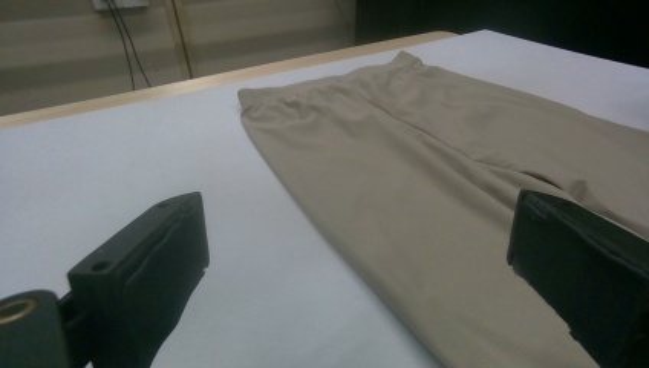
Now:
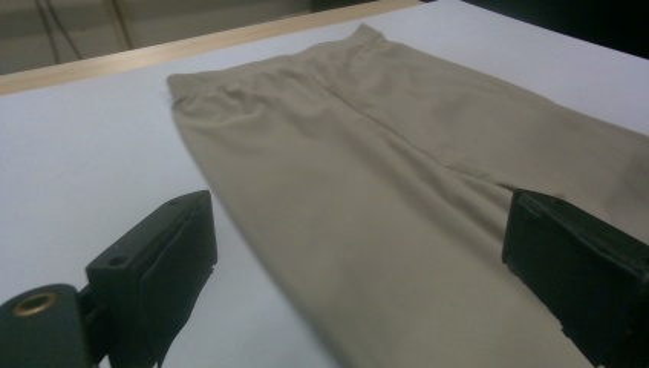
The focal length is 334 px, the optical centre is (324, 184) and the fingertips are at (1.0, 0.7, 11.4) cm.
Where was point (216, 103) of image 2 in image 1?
[277, 111]
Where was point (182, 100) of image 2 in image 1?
[249, 108]
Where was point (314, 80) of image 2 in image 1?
[359, 95]
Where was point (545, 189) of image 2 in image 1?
[567, 176]
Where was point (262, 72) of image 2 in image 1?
[315, 88]
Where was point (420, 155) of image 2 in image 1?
[451, 151]
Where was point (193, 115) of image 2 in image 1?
[258, 119]
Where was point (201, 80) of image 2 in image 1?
[265, 93]
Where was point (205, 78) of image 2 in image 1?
[268, 92]
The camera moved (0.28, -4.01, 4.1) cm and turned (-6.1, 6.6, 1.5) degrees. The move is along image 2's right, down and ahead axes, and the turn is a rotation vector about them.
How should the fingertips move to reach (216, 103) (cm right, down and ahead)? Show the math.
Same point in image 1: (277, 111)
Lens distortion: small
Without the rotation = (277, 111) rotated by (6.1, -6.6, -1.5) degrees = (232, 72)
Disparity in y = 72 − 103 = -31 px
Pixels from centre = 72 − 184 = -112 px
Depth = (focal length × move down − pixels from centre × move ahead) ÷ disparity = (334 × (-4.01) − (-112) × 4.1) ÷ (-31) = (-1339.34 − (-459.2)) ÷ (-31) = -880.14 ÷ (-31) = 28.4 cm
Right of the camera = (x − centre x) × depth ÷ focal length = (216 − 324) × 28.4 ÷ 334 = -9.2 cm
Down from the camera = (y − centre y) × depth ÷ focal length = (103 − 184) × 28.4 ÷ 334 = -6.9 cm
From the fingertips = (right, down, depth) − fingertips = (-9.2, -6.9, 28.4) − (1.0, 0.7, 11.4) = (-10.2, -7.6, 17.0) cm
If I closed now, would that point be between the fingertips? no
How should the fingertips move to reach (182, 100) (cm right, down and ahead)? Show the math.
Same point in image 1: (249, 108)
Lens distortion: small
Without the rotation = (249, 108) rotated by (6.1, -6.6, -1.5) degrees = (202, 69)
Disparity in y = 69 − 100 = -31 px
Pixels from centre = 69 − 184 = -115 px
Depth = (focal length × move down − pixels from centre × move ahead) ÷ disparity = (334 × (-4.01) − (-115) × 4.1) ÷ (-31) = (-1339.34 − (-471.5)) ÷ (-31) = -867.84 ÷ (-31) = 28.0 cm
Right of the camera = (x − centre x) × depth ÷ focal length = (182 − 324) × 28.0 ÷ 334 = -11.9 cm
Down from the camera = (y − centre y) × depth ÷ focal length = (100 − 184) × 28.0 ÷ 334 = -7.0 cm
From the fingertips = (right, down, depth) − fingertips = (-11.9, -7.0, 28.0) − (1.0, 0.7, 11.4) = (-12.9, -7.7, 16.6) cm
If I closed now, would that point be between the fingertips? no
